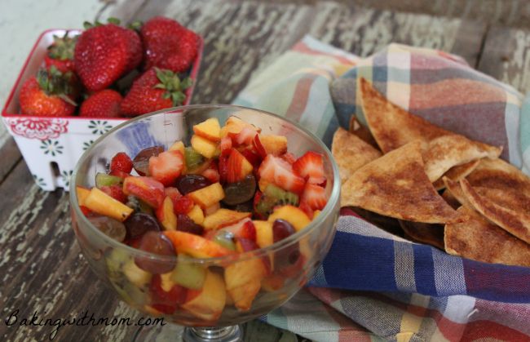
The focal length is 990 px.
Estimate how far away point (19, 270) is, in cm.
65.7
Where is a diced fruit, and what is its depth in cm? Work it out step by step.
Pixel: (196, 245)
Endpoints: (164, 233), (231, 253)
Apparent span = sqrt((231 - 164)^2 + (253 - 233)^2) = 70 px
Physical span ≈ 3.5 cm
Depth = focal length * physical span / apparent span = 990 * 3.5 / 70 = 49.5 cm
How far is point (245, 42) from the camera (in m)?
0.960
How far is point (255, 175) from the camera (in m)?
0.559
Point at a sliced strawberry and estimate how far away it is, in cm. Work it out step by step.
Pixel: (280, 174)
Endpoints: (262, 162), (302, 188)
Apparent span = sqrt((302 - 262)^2 + (188 - 162)^2) = 48 px
Physical span ≈ 2.6 cm
Depth = focal length * physical span / apparent span = 990 * 2.6 / 48 = 53.6 cm
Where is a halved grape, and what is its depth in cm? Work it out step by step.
Pixel: (156, 248)
Endpoints: (154, 232), (156, 273)
Apparent span = sqrt((156 - 154)^2 + (273 - 232)^2) = 41 px
Physical span ≈ 2.1 cm
Depth = focal length * physical span / apparent span = 990 * 2.1 / 41 = 50.7 cm
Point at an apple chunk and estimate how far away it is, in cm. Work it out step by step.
Pixel: (209, 299)
Endpoints: (199, 317), (220, 275)
Apparent span = sqrt((220 - 199)^2 + (317 - 275)^2) = 47 px
Physical span ≈ 2.4 cm
Depth = focal length * physical span / apparent span = 990 * 2.4 / 47 = 50.6 cm
